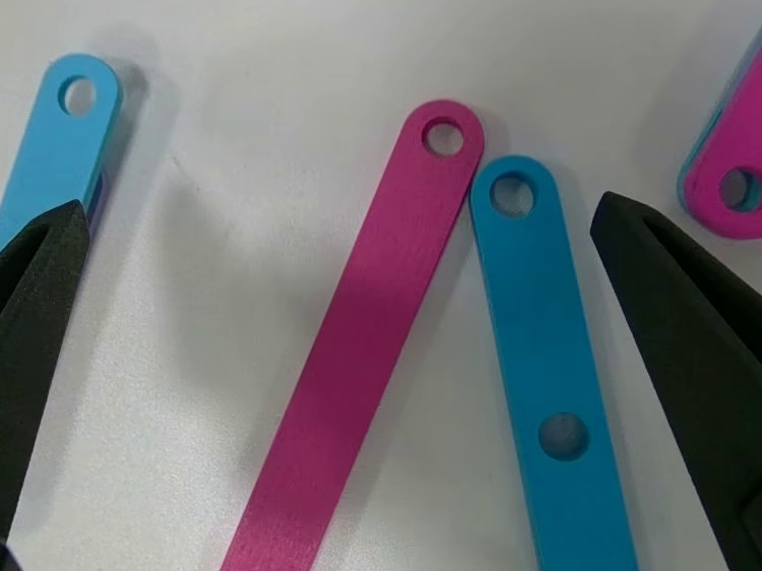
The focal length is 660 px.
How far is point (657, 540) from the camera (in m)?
0.133
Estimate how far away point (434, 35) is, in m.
0.151
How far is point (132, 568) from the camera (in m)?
0.153
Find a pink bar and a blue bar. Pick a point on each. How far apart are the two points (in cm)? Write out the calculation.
Pink bar: pixel (360, 339), depth ≈ 14.1 cm
Blue bar: pixel (545, 361), depth ≈ 13.4 cm
Gap across the image ≈ 3.7 cm
Depth gap = 14.1 − 13.4 = 0.7 cm
Straight-line distance = √(gap across the image² + depth gap²) = √(3.7² + 0.7²) = 3.8 cm
